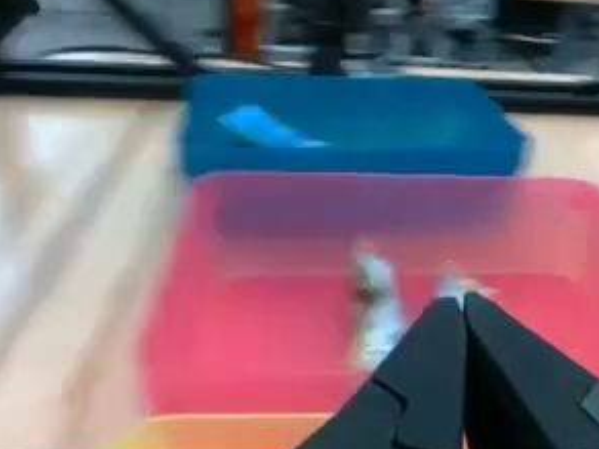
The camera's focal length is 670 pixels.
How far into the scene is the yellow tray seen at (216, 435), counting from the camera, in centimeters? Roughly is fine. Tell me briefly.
The range from the camera to the yellow tray seen at (216, 435) is 23 cm.
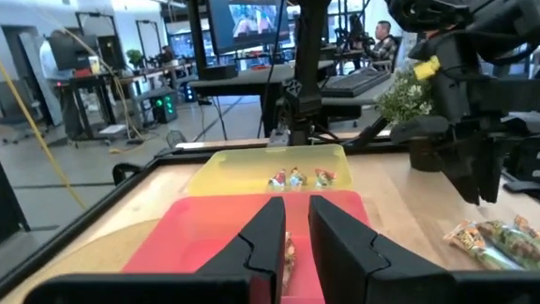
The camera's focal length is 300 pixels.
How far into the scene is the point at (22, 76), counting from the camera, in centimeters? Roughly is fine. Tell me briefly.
The range from the camera to the point at (22, 76) is 459 cm.
